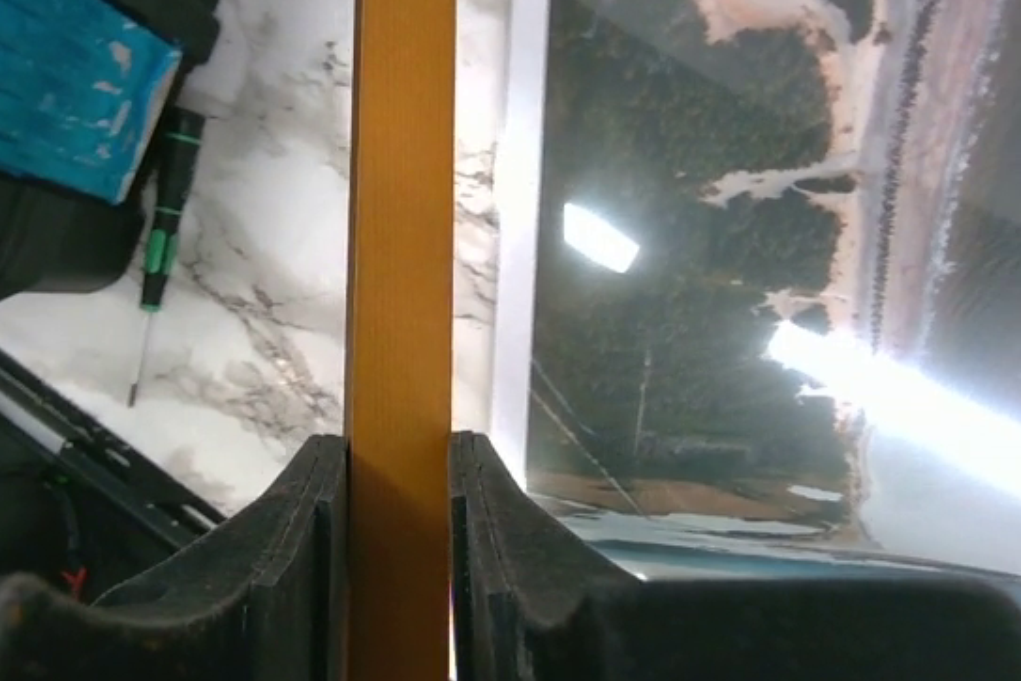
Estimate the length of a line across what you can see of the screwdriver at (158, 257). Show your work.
Actual span ≈ 14.7 cm
Edges: (134, 404), (184, 109)
Span in the image = √((184 − 134)² + (404 − 109)²) = 299 px
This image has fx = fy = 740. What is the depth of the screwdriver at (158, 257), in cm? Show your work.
Distance from the camera = focal length × actual span ÷ span in the image = 740 × 14.7 ÷ 299 = 36.4 cm
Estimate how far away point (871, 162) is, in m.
0.290
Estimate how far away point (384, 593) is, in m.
0.128
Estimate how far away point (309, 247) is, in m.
0.348
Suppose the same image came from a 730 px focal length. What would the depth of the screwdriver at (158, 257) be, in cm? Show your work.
Distance from the camera = focal length × actual span ÷ span in the image = 730 × 14.7 ÷ 299 = 35.9 cm
